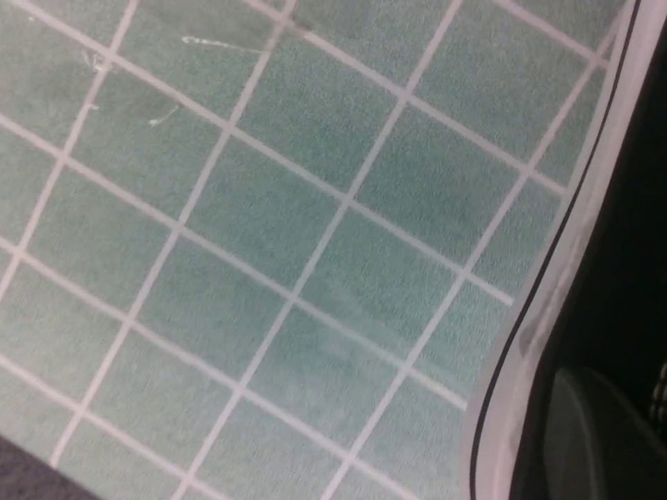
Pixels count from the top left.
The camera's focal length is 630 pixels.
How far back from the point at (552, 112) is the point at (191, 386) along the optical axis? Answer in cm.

3.4 cm

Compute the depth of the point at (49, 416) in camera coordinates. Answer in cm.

25.2 cm

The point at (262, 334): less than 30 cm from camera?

yes

